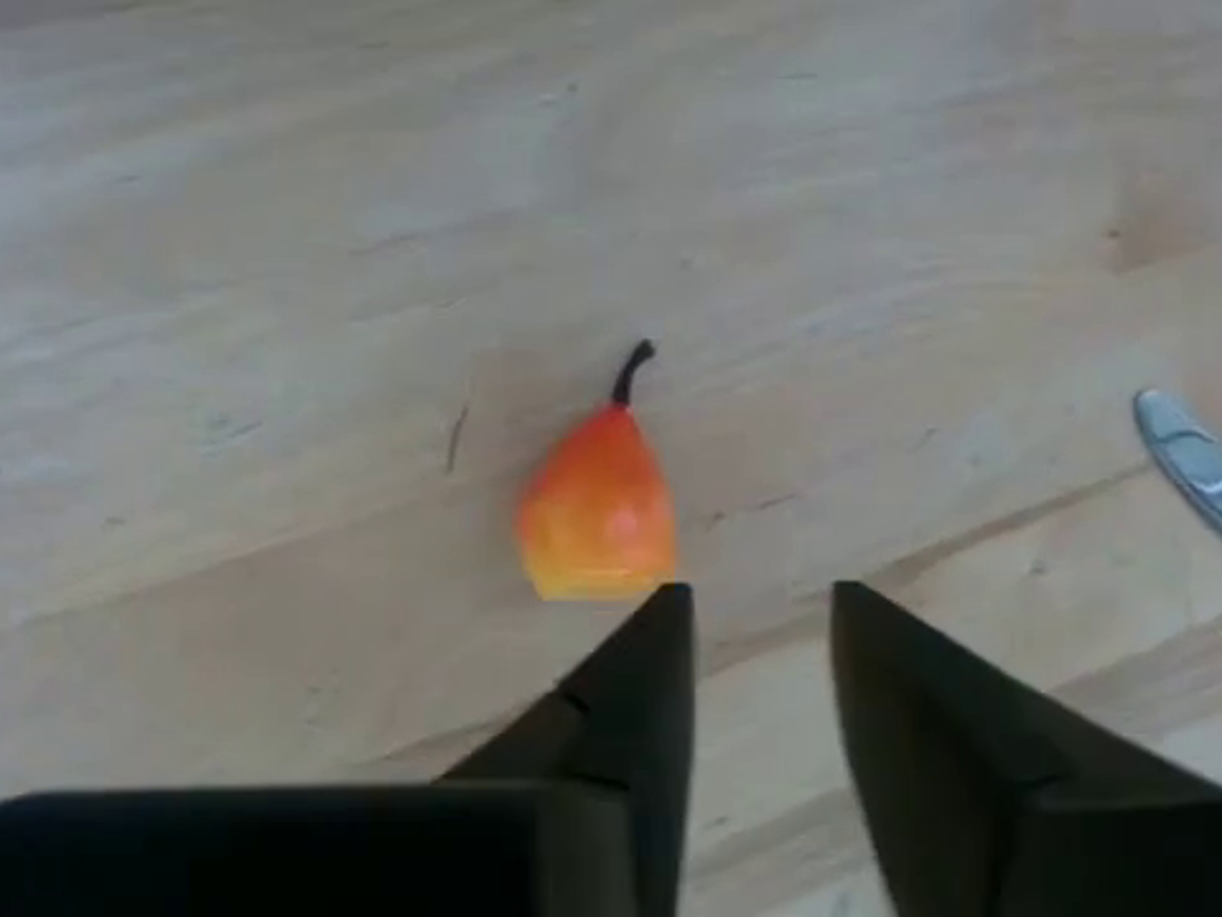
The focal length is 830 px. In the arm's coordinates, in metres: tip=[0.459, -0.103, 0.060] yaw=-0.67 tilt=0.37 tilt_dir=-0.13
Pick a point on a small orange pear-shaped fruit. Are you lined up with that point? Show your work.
Small orange pear-shaped fruit: at (599, 518)
Spot straight below the gripper: (667, 540)
Error right in the picture ≈ -0.012 m
Error up in the picture ≈ 0.004 m
Picture right, in the arm's axes = (cos(yaw), sin(yaw)) = (cos(-0.67), sin(-0.67)) = (0.784, -0.621)
Picture up, in the arm's axes = (-sin(yaw), cos(yaw)) = (0.621, 0.784)
Move = error right · picture right + error up · picture up = -0.012 · (0.784, -0.621) + 0.004 · (0.621, 0.784) = (-0.007, 0.011) m
Goal = tip + move = (0.459, -0.103) + (-0.007, 0.011) = (0.452, -0.092) m
Distance to move = √((-0.007)² + 0.011²) = 0.013 m
Lined up (within 0.02 m)? 0.013 < 0.02, so yes
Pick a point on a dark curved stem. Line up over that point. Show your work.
Dark curved stem: at (642, 352)
Spot straight below the gripper: (667, 540)
Error right in the picture ≈ 0.002 m
Error up in the picture ≈ 0.032 m
Picture right, in the arm's axes = (cos(yaw), sin(yaw)) = (cos(-0.67), sin(-0.67)) = (0.784, -0.621)
Picture up, in the arm's axes = (-sin(yaw), cos(yaw)) = (0.621, 0.784)
Move = error right · picture right + error up · picture up = 0.002 · (0.784, -0.621) + 0.032 · (0.621, 0.784) = (0.021, 0.024) m
Goal = tip + move = (0.459, -0.103) + (0.021, 0.024) = (0.480, -0.079) m
Distance to move = √(0.021² + 0.024²) = 0.032 m
Already lined up (within 0.02 m)? 0.032 ≥ 0.02, so no
